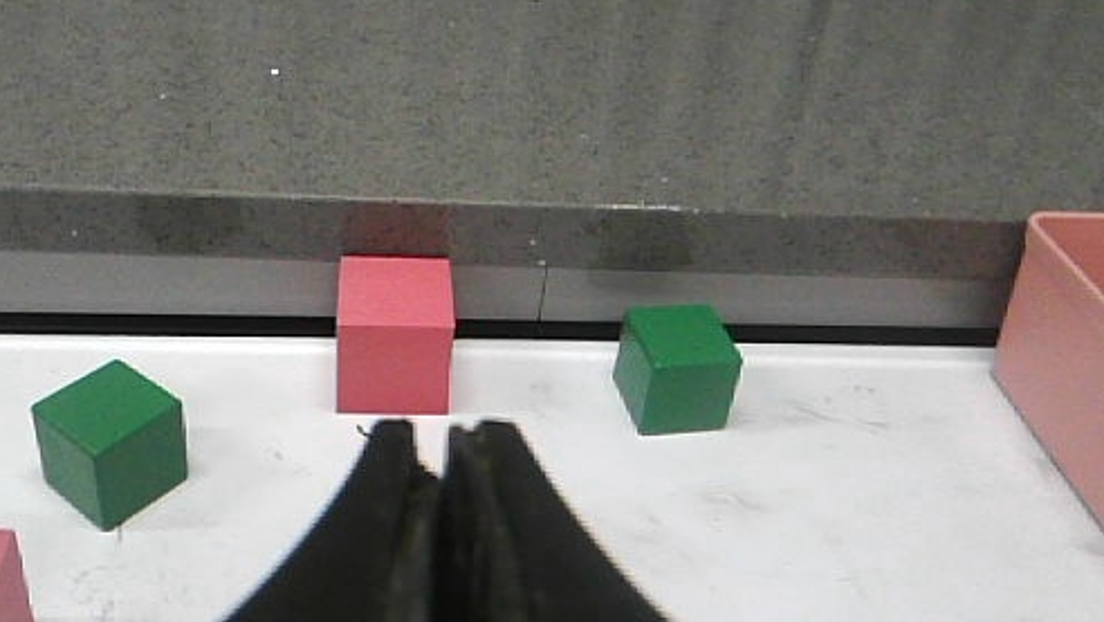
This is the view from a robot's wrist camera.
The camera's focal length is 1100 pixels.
(1) The green cube at column 108, row 432 width, in centimetres? Reply in plain English.
Solution: The physical width of the green cube at column 108, row 432 comes out to 7.0cm.
(2) Report the depth value at the pink bin. [centimetres] Reply in plain English.
Solution: The camera sees the pink bin at a depth of 54.7cm.
(3) What's the as-the-crow-flies distance from the pink bin at column 1087, row 342 to the grey ledge at column 598, row 95, in centimetres? Reply in plain English.
Solution: The direct distance between the pink bin at column 1087, row 342 and the grey ledge at column 598, row 95 works out to 30.7cm.
(4) Which sits closer to the camera, the green cube at column 108, row 432 or the grey ledge, in this frame? Reply in plain English.
Solution: Checking the green cube at column 108, row 432 against the grey ledge, the one with less depth is the green cube.
